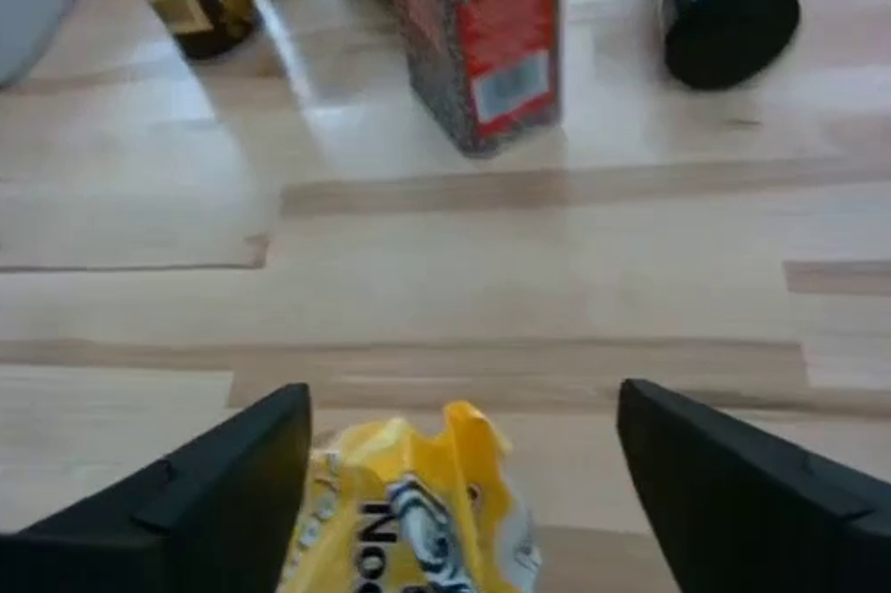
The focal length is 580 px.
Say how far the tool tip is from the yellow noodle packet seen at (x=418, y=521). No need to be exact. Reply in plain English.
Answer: Straight-line range from the fingertips to the yellow noodle packet seen at (x=418, y=521): 2 cm.
